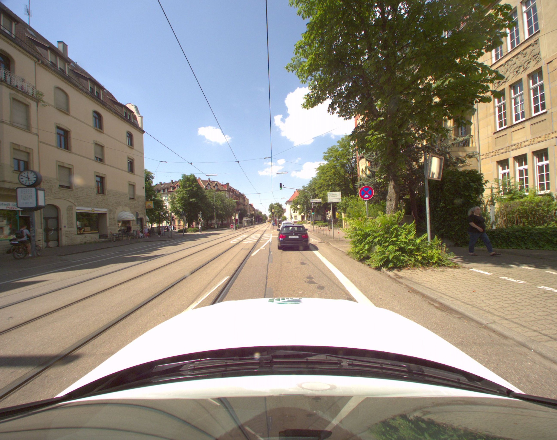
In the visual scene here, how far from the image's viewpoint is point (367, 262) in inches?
283

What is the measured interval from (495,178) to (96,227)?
34.2m

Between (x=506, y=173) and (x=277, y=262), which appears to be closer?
(x=277, y=262)

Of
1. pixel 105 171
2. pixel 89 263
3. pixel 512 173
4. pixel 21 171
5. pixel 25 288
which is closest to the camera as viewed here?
pixel 25 288

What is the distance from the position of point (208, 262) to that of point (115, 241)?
2083cm

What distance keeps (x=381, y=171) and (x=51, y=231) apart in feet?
83.2

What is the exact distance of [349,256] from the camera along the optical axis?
9013mm

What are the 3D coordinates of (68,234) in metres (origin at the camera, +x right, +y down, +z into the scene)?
(-19.11, 1.39, 18.65)

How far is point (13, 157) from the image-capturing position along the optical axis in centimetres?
1404

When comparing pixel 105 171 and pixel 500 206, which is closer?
pixel 500 206

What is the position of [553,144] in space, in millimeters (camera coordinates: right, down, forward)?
(13067, -3524, 10056)

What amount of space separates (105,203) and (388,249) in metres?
28.2

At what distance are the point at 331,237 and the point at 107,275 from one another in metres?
13.8

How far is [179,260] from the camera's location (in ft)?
30.6

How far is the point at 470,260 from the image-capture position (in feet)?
20.9

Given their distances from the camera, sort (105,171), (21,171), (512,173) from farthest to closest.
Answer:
(105,171), (21,171), (512,173)

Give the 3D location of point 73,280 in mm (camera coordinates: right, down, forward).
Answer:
(-6571, 1905, 6564)

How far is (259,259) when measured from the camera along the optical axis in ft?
27.9

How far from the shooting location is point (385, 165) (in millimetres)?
7767

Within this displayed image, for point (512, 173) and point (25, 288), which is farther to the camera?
point (512, 173)

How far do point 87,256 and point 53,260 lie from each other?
1.93 m

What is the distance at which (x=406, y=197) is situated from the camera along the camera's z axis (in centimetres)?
1494

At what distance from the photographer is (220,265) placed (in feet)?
24.6
